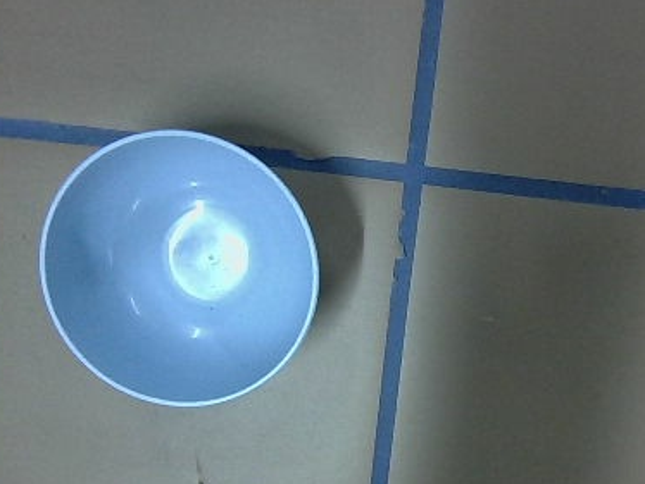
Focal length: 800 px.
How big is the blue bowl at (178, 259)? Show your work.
Actual size ≈ 13.4 cm
Edge pixels: (78, 168), (279, 369)
Apparent size = √((279 - 78)² + (369 - 168)²) = 284 px
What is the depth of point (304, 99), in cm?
42.2
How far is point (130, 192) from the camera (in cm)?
40.6
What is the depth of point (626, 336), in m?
0.442
